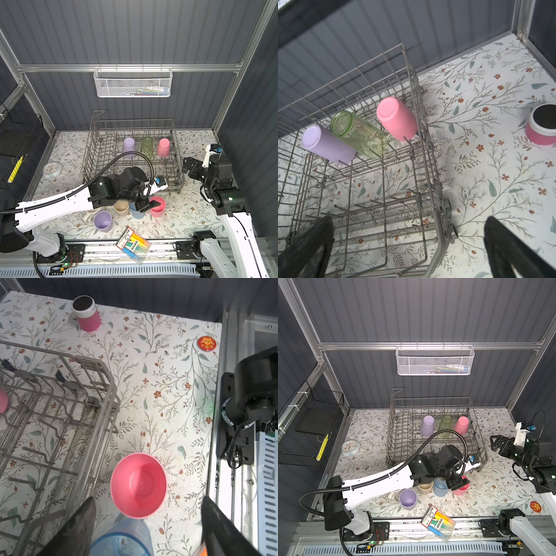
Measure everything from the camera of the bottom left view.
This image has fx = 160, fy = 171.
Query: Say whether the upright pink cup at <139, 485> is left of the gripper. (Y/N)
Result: Y
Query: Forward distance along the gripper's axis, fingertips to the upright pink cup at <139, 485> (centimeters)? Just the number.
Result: 15.9
